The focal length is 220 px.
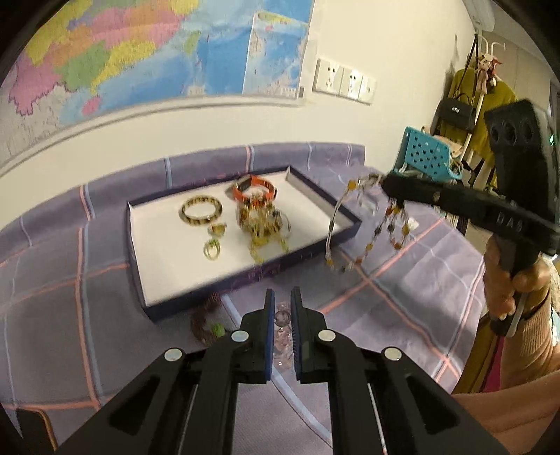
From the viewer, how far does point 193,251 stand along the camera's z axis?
0.249 meters

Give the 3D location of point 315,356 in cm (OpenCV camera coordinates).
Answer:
(1.3, 4.3, 7.2)

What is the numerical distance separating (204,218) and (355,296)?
220mm

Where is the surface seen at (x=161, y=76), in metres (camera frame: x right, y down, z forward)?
(-0.195, -0.271, 0.231)

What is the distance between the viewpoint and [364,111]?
1.773 feet

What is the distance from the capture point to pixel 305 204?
1.181ft

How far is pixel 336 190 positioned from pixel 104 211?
1.488 ft

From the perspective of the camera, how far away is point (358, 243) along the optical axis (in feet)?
1.022

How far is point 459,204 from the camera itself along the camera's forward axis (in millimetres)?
101

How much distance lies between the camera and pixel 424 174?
2.494 ft

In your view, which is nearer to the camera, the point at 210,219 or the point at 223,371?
the point at 223,371

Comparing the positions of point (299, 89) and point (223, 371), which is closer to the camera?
point (223, 371)

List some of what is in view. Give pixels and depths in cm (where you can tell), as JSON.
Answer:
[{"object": "amber bead necklace", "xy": [369, 246]}, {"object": "purple checked cloth", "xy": [402, 280], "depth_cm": 26.7}, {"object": "clear crystal bracelet", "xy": [281, 327]}, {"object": "tray", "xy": [138, 252]}, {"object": "dark red bead bracelet", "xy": [203, 323]}]

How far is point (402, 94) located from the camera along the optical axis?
1.884 ft

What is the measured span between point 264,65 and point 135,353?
490mm

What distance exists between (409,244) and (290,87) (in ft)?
1.317

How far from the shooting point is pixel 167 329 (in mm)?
174

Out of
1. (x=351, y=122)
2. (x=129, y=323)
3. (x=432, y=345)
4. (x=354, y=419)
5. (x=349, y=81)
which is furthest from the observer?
(x=351, y=122)
